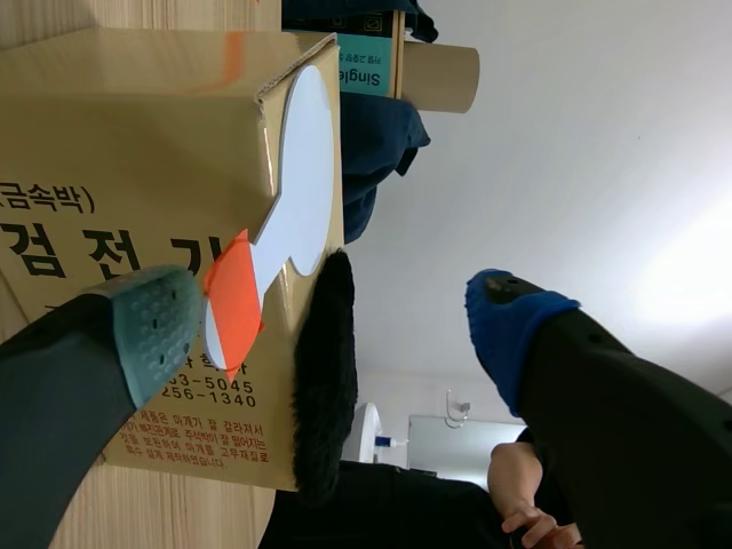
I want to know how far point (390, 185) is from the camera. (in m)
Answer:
1.3 metres
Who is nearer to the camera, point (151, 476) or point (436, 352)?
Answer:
point (151, 476)
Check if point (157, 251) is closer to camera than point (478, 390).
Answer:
yes
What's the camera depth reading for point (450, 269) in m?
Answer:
1.7 metres
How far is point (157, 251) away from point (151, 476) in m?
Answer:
0.2 metres
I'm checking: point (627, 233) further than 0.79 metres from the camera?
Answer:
yes
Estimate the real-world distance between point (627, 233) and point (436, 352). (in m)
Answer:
1.1 metres
